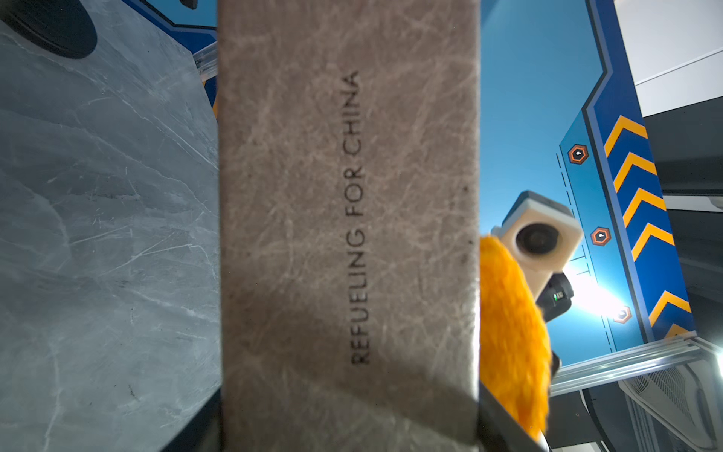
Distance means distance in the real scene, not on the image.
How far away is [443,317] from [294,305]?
3.9 centimetres

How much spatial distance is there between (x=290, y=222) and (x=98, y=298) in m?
0.33

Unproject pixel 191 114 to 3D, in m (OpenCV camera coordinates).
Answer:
(-0.333, -0.207, 0.520)

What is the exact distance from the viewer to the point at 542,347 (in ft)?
0.34

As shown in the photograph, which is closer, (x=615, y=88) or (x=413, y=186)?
(x=413, y=186)

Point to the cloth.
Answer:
(508,332)

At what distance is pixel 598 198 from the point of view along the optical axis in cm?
60.3

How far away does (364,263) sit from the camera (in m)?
0.06

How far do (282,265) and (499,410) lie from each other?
7.3 cm

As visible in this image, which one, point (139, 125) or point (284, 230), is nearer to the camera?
point (284, 230)

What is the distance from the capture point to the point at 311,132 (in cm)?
6.2

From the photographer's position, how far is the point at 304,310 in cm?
6.5

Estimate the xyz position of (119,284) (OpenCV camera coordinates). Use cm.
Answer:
(-27.0, 6.7, 29.1)

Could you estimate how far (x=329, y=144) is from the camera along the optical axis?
0.202 ft

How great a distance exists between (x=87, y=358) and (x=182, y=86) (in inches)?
18.92

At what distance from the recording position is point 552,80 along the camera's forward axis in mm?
581

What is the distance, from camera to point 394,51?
0.198ft

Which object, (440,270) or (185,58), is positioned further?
(185,58)
